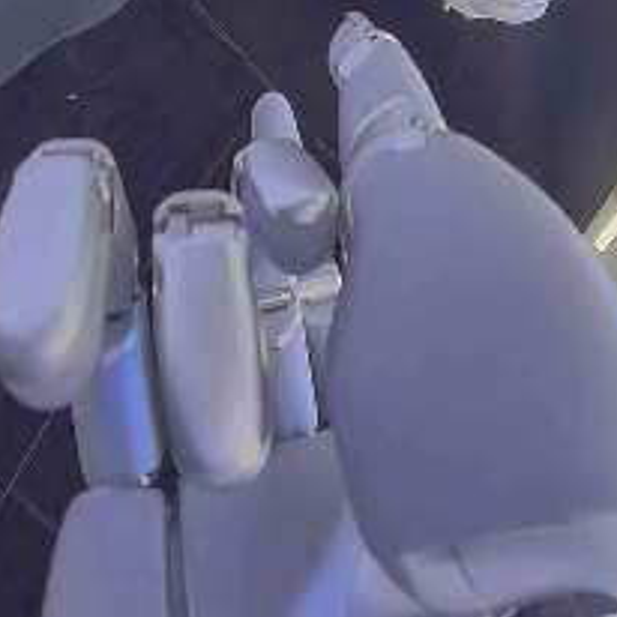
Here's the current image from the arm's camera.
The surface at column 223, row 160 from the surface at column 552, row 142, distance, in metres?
About 0.977 m.
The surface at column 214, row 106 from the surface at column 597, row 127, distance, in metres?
About 1.140 m.
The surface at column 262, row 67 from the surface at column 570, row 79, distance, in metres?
About 0.897 m.
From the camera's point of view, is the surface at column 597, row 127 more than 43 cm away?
Yes.
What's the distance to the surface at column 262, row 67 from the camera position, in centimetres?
About 77.5 cm.
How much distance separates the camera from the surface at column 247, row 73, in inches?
About 30.2 in.
